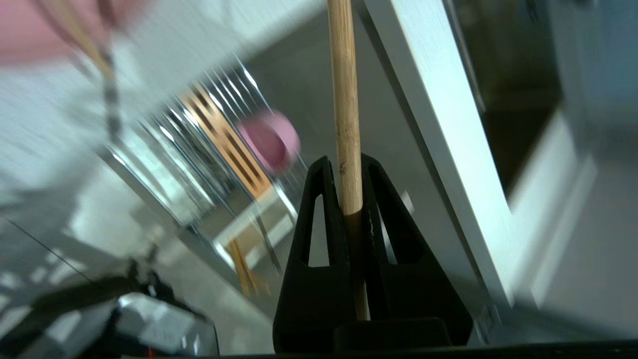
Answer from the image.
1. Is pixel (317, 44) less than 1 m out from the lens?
yes
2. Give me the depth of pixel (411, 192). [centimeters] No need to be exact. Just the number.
68
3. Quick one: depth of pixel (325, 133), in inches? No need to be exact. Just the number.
28
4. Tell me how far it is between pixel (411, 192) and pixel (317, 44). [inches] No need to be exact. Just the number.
14
